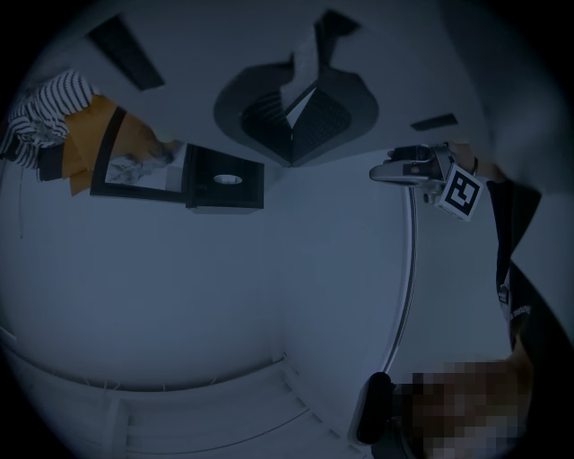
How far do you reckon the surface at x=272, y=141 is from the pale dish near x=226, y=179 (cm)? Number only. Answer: 69.7
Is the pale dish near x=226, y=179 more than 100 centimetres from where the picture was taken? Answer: no
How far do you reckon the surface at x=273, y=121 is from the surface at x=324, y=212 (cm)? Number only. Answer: 77.3
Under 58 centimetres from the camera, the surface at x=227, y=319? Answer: no
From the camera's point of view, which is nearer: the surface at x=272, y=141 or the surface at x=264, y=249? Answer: surface at x=272, y=141
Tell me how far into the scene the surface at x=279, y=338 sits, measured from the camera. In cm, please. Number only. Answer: 126.0
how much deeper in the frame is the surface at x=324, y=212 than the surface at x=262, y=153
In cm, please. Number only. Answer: 72.7
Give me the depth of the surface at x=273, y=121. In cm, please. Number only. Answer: 7.8
